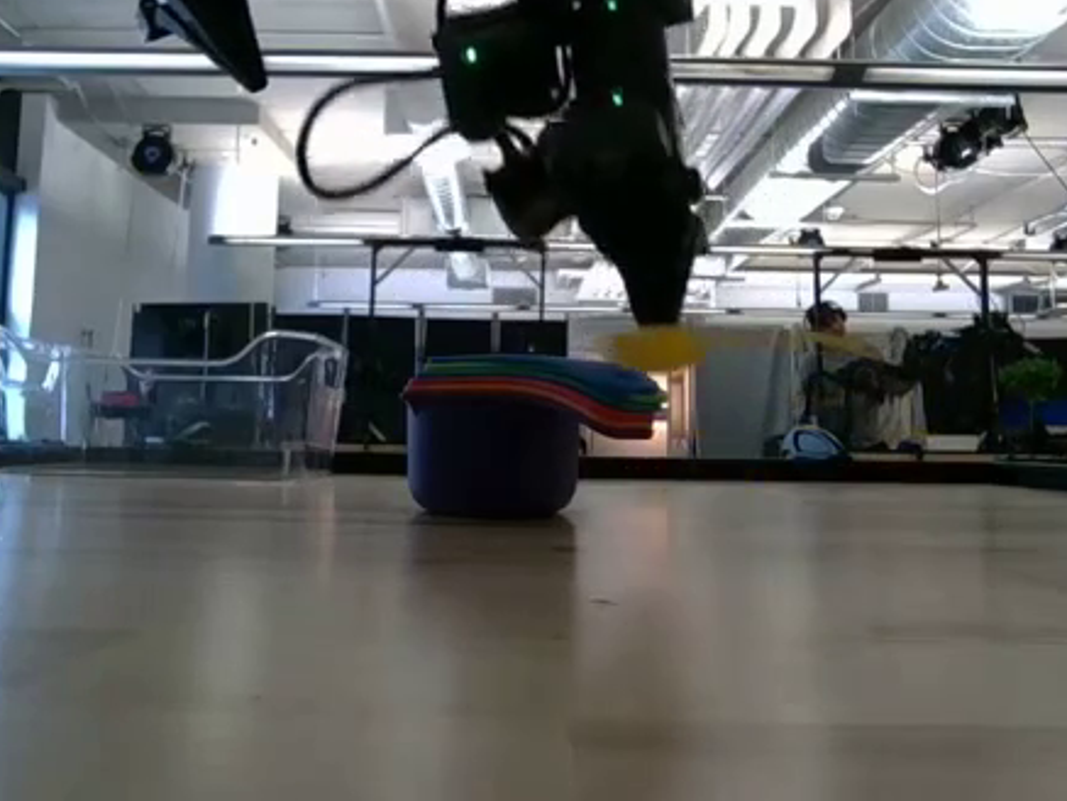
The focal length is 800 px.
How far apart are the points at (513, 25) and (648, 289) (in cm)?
17.6
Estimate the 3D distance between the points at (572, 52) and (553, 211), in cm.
9.3
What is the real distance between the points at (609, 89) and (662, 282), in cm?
11.2
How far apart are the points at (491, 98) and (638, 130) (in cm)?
13.8
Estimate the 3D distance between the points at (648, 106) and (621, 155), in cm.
2.4
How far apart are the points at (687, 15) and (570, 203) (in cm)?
13.4
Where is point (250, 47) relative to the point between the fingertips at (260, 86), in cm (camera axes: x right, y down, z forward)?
-0.2, -2.0, -1.3
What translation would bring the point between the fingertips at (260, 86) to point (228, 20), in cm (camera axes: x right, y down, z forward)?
-1.3, -3.3, -2.2
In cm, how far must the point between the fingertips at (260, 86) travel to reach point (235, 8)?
4.7
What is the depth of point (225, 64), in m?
0.506
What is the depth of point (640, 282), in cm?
43.0
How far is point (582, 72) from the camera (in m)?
0.456
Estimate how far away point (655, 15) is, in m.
0.457
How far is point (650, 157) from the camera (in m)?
0.429
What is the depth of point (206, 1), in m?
0.486
